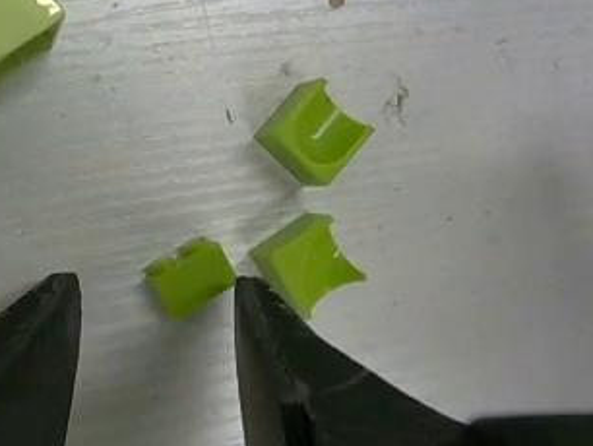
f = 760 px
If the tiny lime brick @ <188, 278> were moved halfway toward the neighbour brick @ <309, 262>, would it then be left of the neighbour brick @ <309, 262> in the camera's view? Yes
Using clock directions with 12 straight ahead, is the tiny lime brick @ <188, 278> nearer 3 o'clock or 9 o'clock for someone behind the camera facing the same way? 9 o'clock
